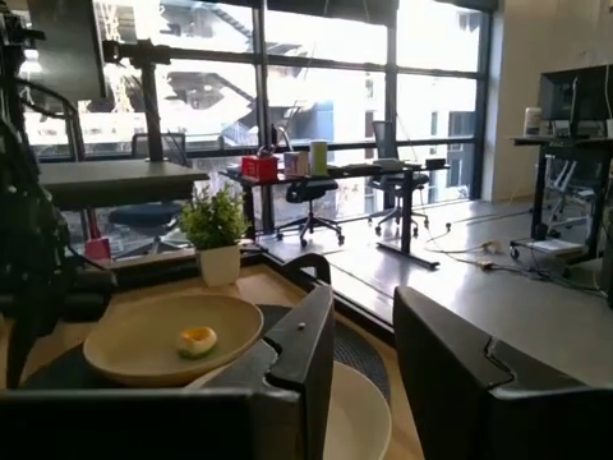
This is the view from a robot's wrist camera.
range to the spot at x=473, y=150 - 510.5 centimeters
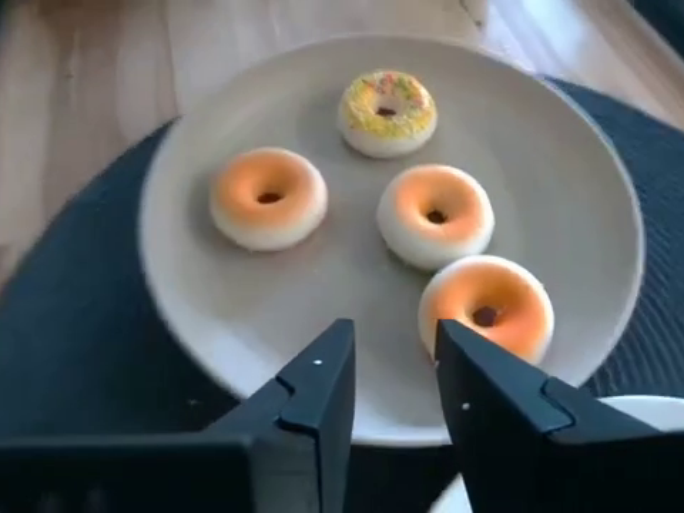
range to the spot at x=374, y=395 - 16.6 centimeters
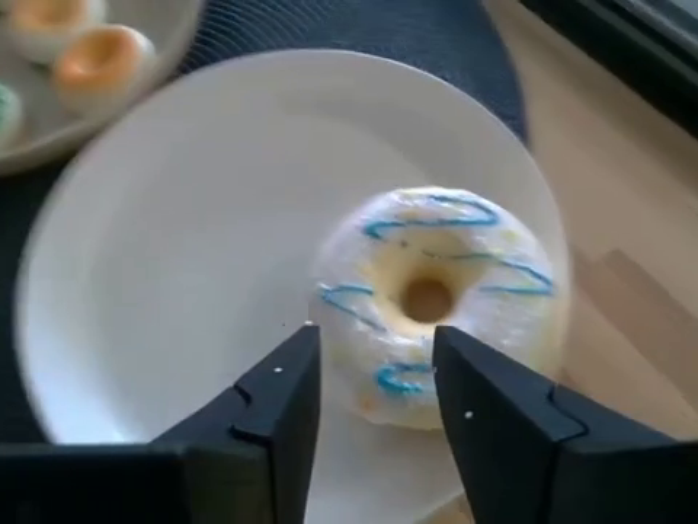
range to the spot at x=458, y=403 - 8.9 centimeters
